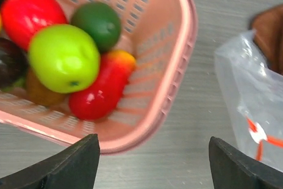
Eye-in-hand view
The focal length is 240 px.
Follow the gripper's pointing line: does it get within 2 in of the basket near (168, 63)? Yes
Follow the gripper's pointing line: does it get within 2 in of the green apple near (64, 56)? No
Please say distance from gripper finger tip until the red fruit near (31, 11). Use inches. 9.6
Give the along-axis distance from the fingertip plane to the basket near (168, 63). Use inches. 4.1
